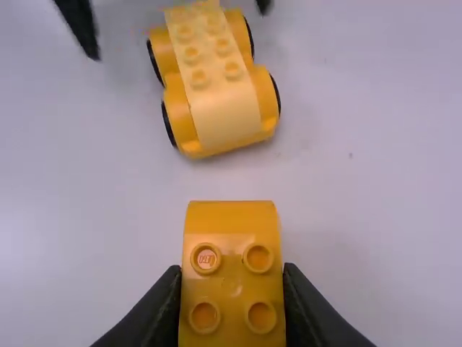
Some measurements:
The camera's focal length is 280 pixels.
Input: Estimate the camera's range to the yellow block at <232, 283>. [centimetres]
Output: ~8.5 centimeters
